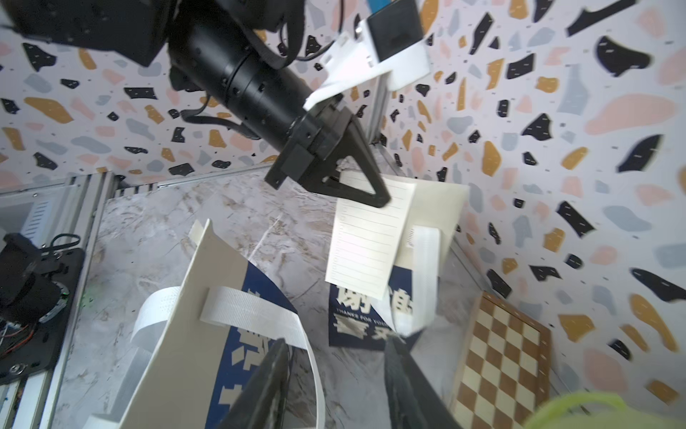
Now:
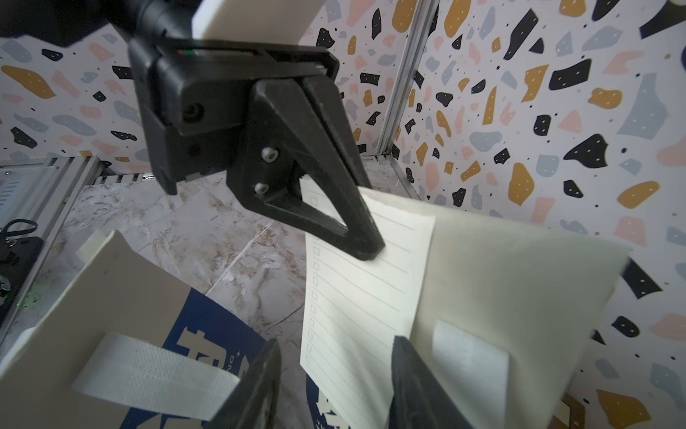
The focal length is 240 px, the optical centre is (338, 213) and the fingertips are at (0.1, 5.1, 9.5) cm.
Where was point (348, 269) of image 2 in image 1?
[367, 214]
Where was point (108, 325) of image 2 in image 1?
[210, 283]
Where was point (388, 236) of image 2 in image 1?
[393, 194]
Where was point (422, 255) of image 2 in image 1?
[409, 199]
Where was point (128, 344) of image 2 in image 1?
[230, 291]
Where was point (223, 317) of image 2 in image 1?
[268, 284]
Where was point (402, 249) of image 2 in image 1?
[399, 199]
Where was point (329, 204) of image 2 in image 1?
[364, 182]
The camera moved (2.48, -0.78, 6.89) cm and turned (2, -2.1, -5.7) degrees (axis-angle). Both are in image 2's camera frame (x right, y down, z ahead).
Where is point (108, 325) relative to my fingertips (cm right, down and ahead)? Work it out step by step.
In image 1: (210, 283)
Lens distortion: small
Without the rotation = (210, 283) rotated by (-2, 2.1, 5.7) degrees = (213, 278)
Shift in x = 213 - 108 = 105 px
Pixels from centre = 213 - 338 = -125 px
Depth = (focal length * move right - pixels from centre * move ahead) / shift = (240 * 2.48 - (-125) * 6.89) / 105 = (595.2 - (-861.25)) / 105 = 1456.45 / 105 = 13.9 cm
Right of the camera ≈ -13.4 cm
Down from the camera ≈ 6.1 cm
From the fingertips = (right, down, depth) - fingertips = (-13.4, 6.1, 13.9) - (0.1, 5.1, 9.5) = (-13.5, 1.0, 4.4) cm
Would the fingertips close on that exact spot? no
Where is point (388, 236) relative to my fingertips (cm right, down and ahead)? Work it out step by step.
In image 1: (393, 194)
Lens distortion: small, but non-square pixels can throw off triangulation
Depth by eye ≈ 10.2 cm
Right of the camera = (x - centre x) * depth / focal length = (388 - 338) * 10.2 / 240 = 2.1 cm
Down from the camera = (y - centre y) * depth / focal length = (236 - 213) * 10.2 / 240 = 1.0 cm
From the fingertips = (right, down, depth) - fingertips = (2.1, 1.0, 10.2) - (0.1, 5.1, 9.5) = (2.0, -4.1, 0.7) cm
Would the fingertips close on that exact spot? no
